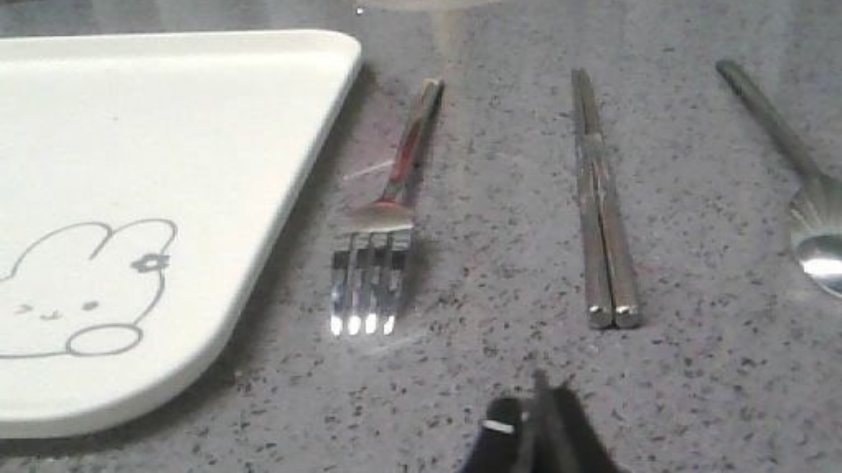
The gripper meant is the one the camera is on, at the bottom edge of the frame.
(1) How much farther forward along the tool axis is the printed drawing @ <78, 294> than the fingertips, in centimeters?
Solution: 12.6
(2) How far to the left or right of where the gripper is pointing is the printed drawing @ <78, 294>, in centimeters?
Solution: left by 13.8
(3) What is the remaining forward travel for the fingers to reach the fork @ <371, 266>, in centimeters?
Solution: 12.5
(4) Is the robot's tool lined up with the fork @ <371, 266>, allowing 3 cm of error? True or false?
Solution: False
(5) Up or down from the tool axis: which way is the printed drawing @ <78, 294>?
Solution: down
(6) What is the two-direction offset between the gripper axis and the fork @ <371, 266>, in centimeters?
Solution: left by 4.9, then down by 2.3
